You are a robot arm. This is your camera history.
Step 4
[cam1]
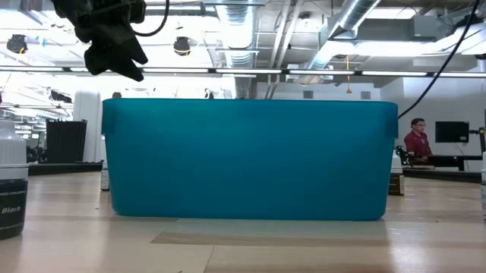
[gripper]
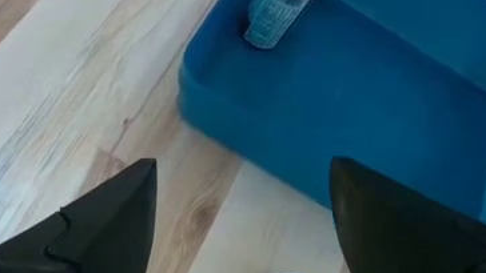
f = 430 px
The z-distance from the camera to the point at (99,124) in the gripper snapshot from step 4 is 0.267 meters.
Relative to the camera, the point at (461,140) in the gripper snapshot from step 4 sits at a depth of 0.358 meters.
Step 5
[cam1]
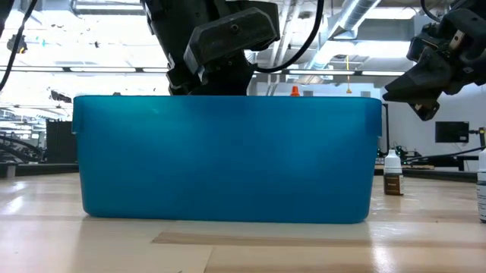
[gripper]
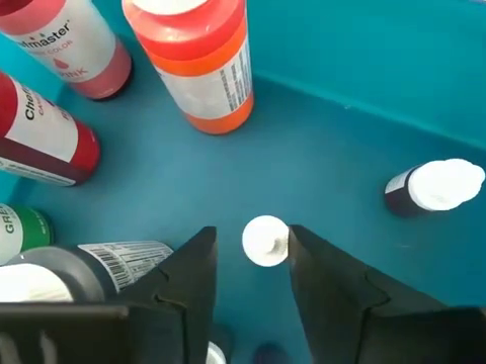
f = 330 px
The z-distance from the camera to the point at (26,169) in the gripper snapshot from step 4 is 0.244 meters.
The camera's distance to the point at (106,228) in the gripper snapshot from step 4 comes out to 0.070 meters.
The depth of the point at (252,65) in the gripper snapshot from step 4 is 0.317 meters.
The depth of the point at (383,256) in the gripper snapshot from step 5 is 0.152 meters.
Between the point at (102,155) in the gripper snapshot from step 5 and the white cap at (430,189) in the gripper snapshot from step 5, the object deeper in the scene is the point at (102,155) in the gripper snapshot from step 5.
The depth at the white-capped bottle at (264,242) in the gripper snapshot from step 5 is 0.114 meters.
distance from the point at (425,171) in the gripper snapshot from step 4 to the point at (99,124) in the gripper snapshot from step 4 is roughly 0.239 meters
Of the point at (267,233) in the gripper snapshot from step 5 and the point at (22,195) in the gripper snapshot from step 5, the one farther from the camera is the point at (22,195) in the gripper snapshot from step 5.
